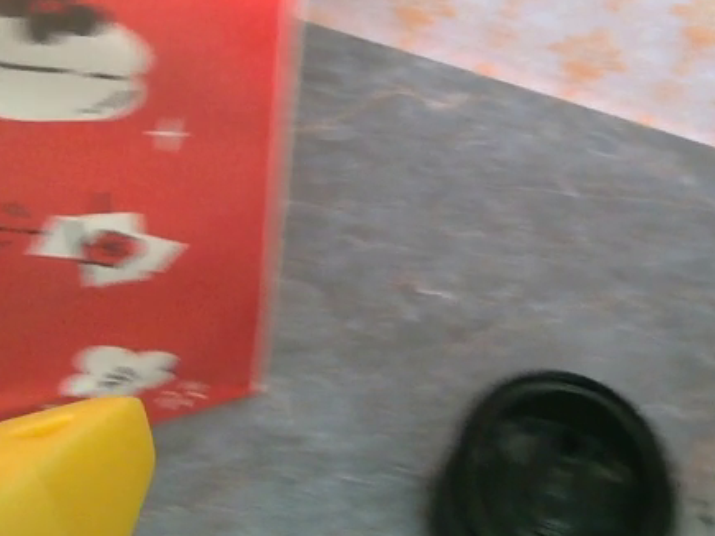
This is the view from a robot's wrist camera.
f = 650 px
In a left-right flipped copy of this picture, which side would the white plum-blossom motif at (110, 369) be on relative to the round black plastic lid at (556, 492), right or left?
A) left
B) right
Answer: B
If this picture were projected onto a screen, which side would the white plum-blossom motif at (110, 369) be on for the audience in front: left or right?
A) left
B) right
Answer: A
